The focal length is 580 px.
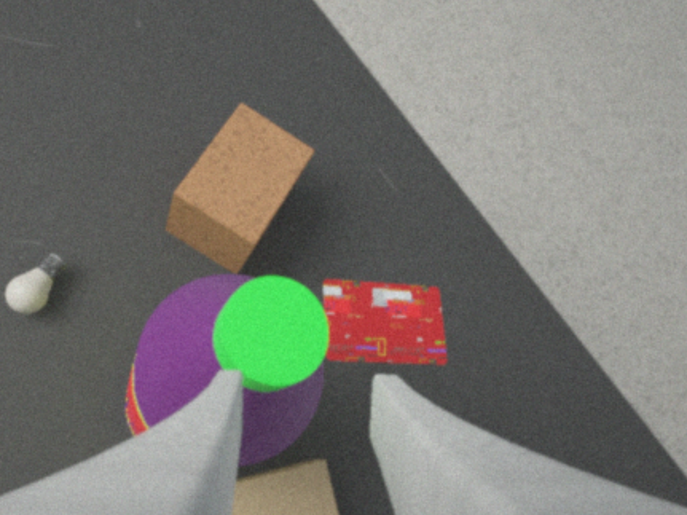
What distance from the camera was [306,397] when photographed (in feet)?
0.646

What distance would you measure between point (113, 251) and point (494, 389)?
267 mm

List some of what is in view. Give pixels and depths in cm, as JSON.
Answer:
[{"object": "bulb", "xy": [34, 286], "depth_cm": 29.6}, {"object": "bottle", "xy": [246, 340], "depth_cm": 15.1}, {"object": "box", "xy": [236, 188], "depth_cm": 32.2}, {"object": "card", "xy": [383, 322], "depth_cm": 38.9}]

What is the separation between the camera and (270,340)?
0.153 m

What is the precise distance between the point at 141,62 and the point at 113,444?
252 mm

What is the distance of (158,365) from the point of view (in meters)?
0.185

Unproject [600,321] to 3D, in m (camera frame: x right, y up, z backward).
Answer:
(0.558, -0.141, -1.336)

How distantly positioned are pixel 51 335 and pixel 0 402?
4.3 centimetres

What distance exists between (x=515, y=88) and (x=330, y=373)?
1306mm

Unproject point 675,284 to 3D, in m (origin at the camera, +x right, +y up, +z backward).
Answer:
(0.777, -0.065, -1.458)

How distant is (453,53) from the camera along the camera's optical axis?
145.8 cm

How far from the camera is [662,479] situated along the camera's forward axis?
1.411 feet

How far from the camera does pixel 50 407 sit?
0.297 meters

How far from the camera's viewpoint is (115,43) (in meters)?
0.386

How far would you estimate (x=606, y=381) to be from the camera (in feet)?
1.448
